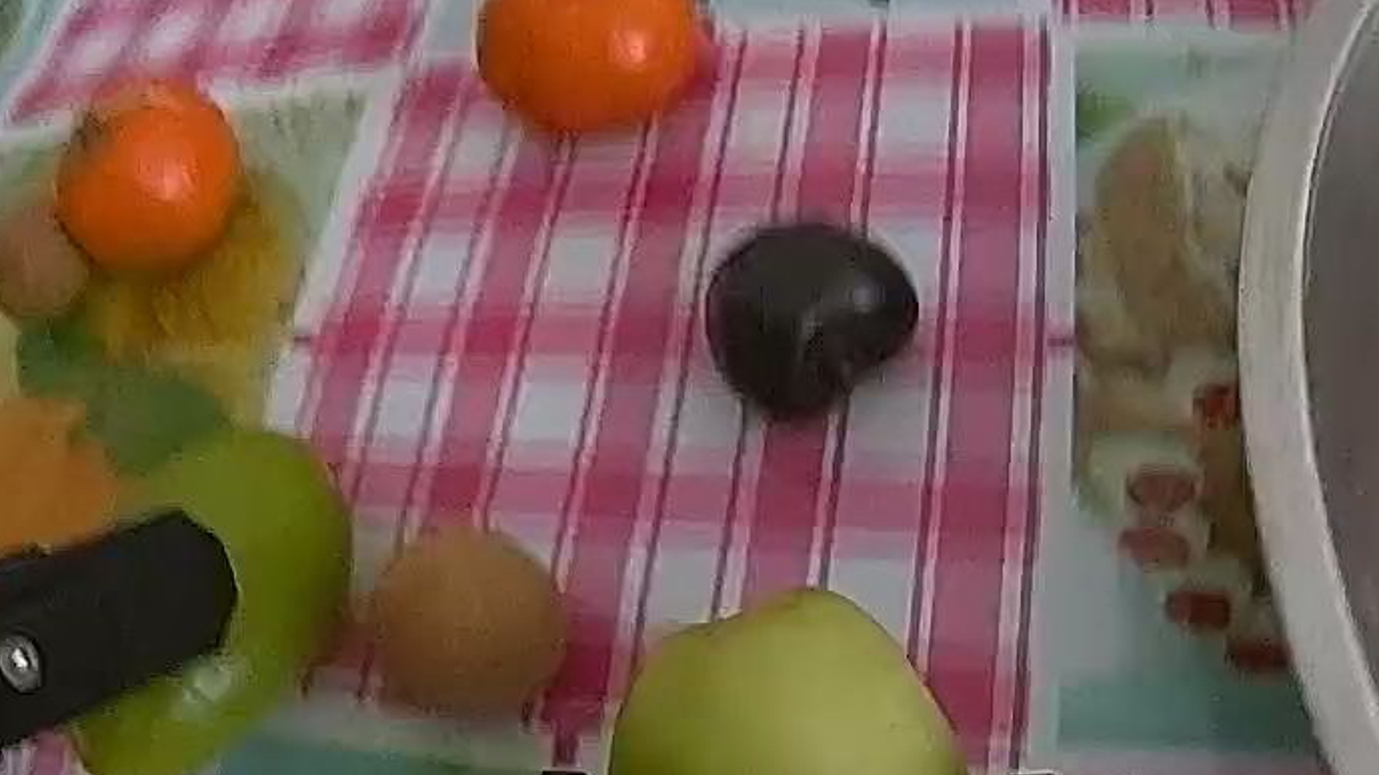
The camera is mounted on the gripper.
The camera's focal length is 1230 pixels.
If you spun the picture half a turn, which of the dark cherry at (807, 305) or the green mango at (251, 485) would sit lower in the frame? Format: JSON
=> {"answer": "the dark cherry"}
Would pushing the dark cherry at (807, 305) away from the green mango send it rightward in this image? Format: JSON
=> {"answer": "yes"}
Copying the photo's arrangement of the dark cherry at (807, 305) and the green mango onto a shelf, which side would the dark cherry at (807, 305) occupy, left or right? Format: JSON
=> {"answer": "right"}
